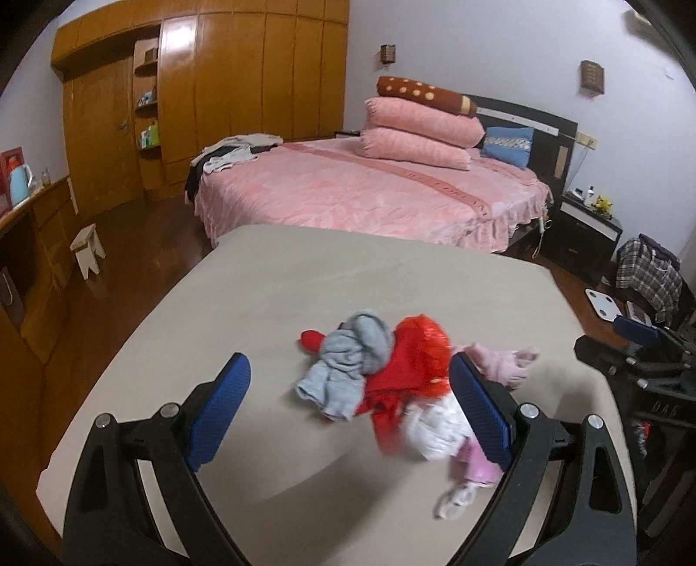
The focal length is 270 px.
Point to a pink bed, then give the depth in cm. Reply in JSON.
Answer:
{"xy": [370, 191], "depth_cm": 79.1}

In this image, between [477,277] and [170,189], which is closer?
[477,277]

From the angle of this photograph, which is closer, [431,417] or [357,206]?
[431,417]

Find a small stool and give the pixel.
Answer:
[87,248]

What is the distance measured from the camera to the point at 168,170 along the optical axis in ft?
6.937

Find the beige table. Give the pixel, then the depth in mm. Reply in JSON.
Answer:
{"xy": [304, 278], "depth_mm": 337}

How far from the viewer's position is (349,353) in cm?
18.0

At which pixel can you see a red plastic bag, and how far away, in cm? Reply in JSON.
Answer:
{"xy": [433, 348], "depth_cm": 18.6}

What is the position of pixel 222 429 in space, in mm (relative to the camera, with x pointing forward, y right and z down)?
(78, -46, 51)

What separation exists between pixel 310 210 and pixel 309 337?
1.502ft

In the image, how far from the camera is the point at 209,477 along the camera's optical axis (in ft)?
0.450

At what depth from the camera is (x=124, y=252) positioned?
4.609 ft

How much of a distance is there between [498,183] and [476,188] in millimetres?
291

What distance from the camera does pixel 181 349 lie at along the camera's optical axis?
23.0 centimetres

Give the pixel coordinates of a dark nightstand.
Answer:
(583, 230)

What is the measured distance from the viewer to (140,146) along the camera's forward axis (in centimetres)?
187.9

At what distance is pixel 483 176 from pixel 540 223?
1.626 ft

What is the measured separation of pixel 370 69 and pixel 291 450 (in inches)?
139.41

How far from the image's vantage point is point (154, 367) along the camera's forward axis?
207 mm

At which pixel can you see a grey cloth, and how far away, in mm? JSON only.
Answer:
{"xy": [348, 361], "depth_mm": 179}

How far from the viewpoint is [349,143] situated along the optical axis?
1761mm

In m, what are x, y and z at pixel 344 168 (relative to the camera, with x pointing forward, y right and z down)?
(1.041, -0.023, -0.491)

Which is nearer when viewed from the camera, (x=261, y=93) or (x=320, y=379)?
(x=320, y=379)
